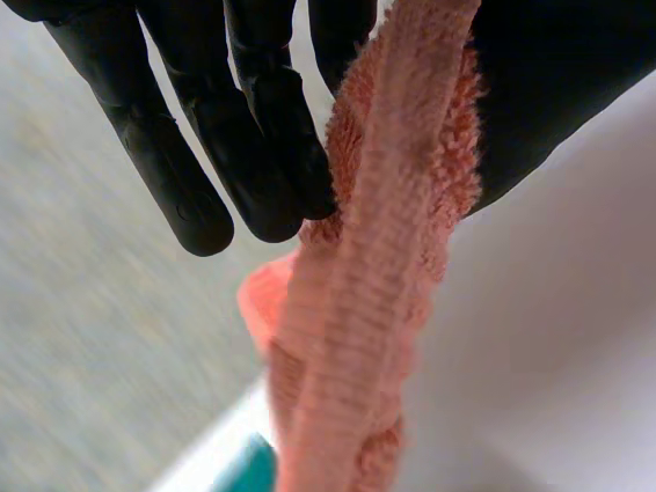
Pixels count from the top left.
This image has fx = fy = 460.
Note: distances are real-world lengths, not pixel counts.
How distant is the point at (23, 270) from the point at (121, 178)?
148 mm

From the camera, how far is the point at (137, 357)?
552 mm

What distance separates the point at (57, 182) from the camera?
512 mm

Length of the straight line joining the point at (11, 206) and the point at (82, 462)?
312 mm

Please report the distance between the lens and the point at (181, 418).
573 mm

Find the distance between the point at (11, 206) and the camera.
498 mm

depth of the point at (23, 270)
506 mm

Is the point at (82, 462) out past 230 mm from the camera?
Yes

